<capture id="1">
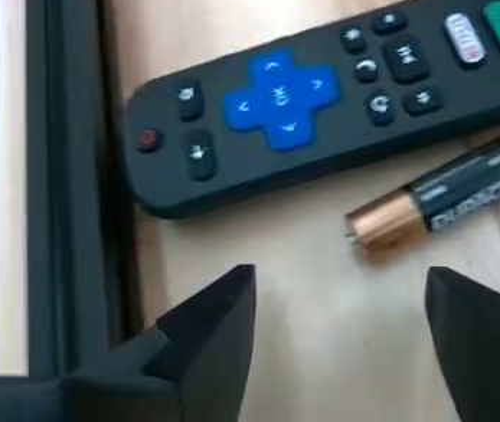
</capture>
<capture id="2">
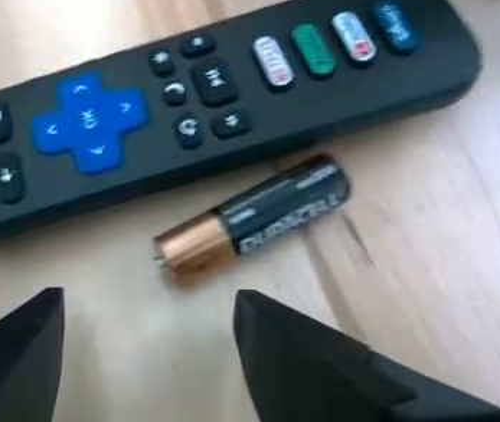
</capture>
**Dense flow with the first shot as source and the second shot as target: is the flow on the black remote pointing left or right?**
left

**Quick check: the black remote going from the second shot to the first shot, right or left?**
right

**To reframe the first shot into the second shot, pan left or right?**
right

